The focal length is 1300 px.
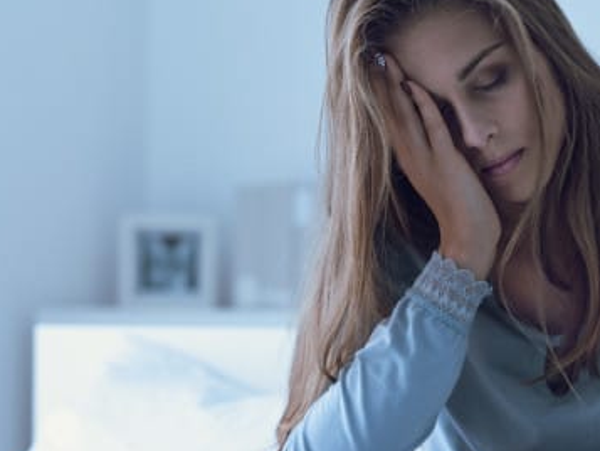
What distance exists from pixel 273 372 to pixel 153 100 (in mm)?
1026

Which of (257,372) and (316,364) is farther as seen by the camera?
(257,372)

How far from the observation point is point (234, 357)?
2.42m

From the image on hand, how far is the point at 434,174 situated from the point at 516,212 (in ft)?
0.36

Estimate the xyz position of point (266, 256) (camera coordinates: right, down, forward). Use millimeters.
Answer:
(-73, 68, 2853)

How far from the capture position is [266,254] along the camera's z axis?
9.36ft

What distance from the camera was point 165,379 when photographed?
2206 mm

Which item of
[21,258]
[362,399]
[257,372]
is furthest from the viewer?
[21,258]

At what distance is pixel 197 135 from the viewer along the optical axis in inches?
122

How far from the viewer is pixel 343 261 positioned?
1385mm

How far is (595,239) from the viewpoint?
1.33 m

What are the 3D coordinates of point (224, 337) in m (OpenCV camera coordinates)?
(-0.14, 0.21, 2.43)

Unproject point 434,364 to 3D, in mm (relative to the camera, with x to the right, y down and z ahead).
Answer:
(130, 134, 1258)

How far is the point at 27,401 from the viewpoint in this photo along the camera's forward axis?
291 centimetres

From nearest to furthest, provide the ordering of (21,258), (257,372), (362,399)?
(362,399) → (257,372) → (21,258)

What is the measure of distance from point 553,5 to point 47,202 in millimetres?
1823

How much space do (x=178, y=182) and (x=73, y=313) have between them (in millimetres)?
534

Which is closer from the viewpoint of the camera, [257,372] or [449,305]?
[449,305]

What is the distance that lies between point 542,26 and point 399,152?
20 centimetres

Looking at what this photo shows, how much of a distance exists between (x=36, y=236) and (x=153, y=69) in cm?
54

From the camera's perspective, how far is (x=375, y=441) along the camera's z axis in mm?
1258

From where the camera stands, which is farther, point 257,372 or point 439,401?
point 257,372

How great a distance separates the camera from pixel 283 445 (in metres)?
1.43
